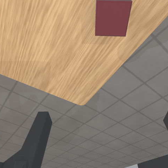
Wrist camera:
Quick one: depth of the block @ (112, 17) in cm? No need to be exact.
roughly 12 centimeters
ok so the point at (9, 91) and the point at (24, 118), which one is further away from the camera in this shot
the point at (24, 118)
Compute the depth of the point at (43, 62) in camera coordinates. Report lengths in cm. No need to be exact.
roughly 20 centimeters
Is the point at (45, 38) set back farther from the camera than the point at (90, 97)?
no
Estimate the camera's range to the point at (156, 128). Report lengths in cm. No need to be exact.
roughly 31 centimeters
